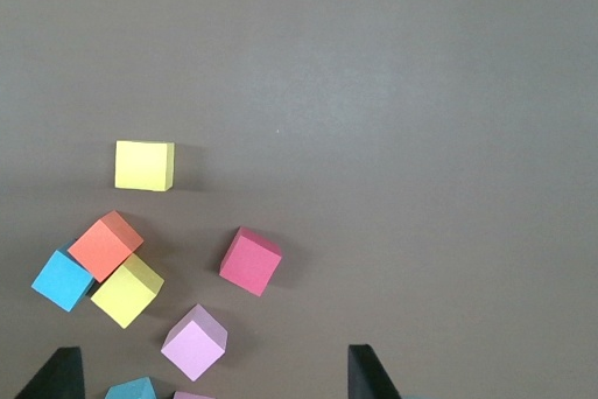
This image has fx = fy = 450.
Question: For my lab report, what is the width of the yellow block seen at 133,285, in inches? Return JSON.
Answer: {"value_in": 3.1}

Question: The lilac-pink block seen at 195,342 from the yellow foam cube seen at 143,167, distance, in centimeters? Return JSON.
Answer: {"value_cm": 23.1}

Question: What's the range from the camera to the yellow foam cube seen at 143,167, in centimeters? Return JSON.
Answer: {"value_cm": 55.3}

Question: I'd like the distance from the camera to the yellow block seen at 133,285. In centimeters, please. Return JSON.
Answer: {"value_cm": 57.3}

